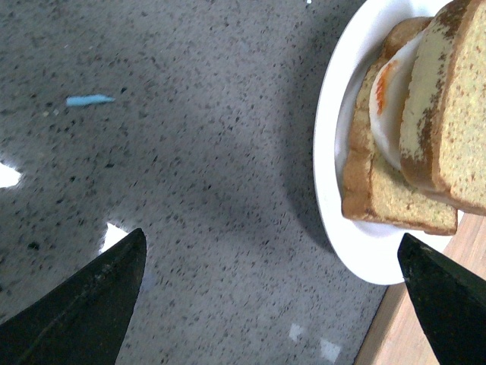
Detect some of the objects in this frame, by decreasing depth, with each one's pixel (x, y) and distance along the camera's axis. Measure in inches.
white plate: [369, 250], 7.9 in
bread slice: [374, 191], 6.8 in
white egg slice: [389, 93], 6.1 in
bread slice: [443, 136], 5.3 in
small blue plastic piece: [86, 99], 4.7 in

